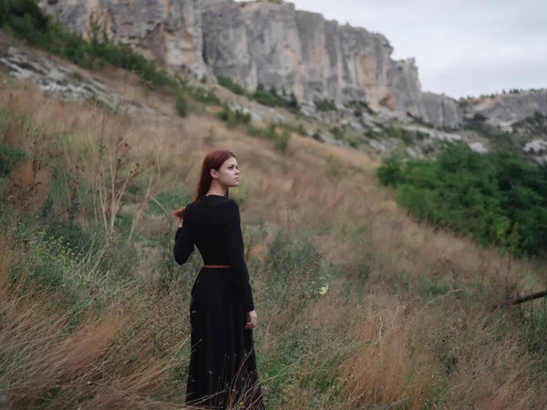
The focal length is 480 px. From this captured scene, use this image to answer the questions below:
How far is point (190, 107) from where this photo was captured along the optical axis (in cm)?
1747

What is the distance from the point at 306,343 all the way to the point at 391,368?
0.56 meters

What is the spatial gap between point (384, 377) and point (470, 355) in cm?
94

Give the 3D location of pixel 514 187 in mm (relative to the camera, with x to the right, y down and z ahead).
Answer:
(5954, -439, 11953)

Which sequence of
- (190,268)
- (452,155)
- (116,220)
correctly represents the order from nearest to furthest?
(190,268), (116,220), (452,155)

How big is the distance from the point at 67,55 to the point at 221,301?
52.3ft

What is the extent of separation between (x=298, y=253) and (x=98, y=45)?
16371 millimetres

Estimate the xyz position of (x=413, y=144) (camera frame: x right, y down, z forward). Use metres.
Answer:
(16.80, -7.28, 58.12)

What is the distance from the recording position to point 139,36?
37.6 meters

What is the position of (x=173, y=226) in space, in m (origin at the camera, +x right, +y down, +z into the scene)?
(-1.11, 0.24, 5.38)

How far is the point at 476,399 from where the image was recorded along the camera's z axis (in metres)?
3.00

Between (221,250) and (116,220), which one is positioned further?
(116,220)

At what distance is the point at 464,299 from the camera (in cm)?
498

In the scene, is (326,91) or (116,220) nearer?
(116,220)

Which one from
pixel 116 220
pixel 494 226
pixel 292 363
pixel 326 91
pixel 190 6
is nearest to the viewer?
pixel 292 363

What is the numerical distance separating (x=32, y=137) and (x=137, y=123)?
180 inches

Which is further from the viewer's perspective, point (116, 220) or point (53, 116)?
point (53, 116)

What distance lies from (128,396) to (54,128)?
577 centimetres

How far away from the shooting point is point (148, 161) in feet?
21.8

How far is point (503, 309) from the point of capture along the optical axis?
4.61 meters

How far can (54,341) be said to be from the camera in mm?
2410

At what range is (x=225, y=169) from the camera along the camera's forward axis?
259cm

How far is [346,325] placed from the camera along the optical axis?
12.2ft
